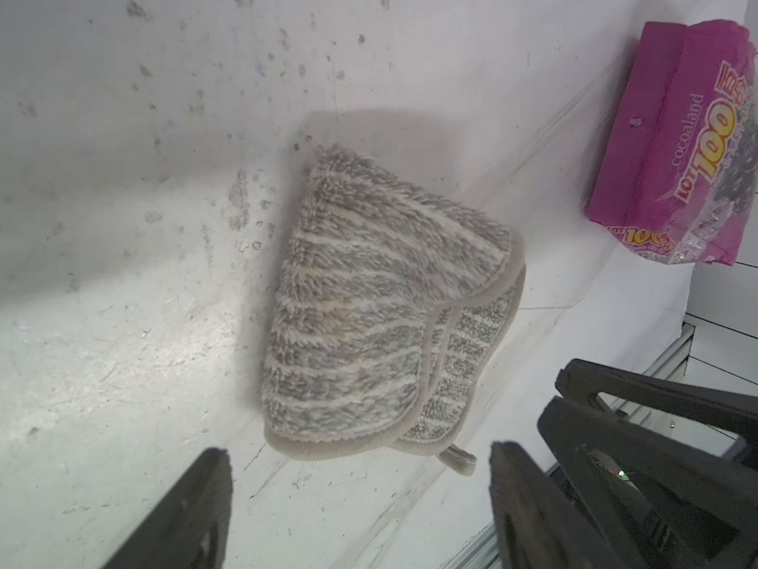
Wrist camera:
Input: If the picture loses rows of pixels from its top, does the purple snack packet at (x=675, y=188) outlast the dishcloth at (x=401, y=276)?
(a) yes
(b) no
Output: (b) no
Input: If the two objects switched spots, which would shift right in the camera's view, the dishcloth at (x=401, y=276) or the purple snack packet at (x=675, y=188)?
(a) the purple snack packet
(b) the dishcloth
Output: (b) the dishcloth
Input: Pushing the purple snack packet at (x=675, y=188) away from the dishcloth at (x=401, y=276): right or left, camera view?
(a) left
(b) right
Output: (b) right
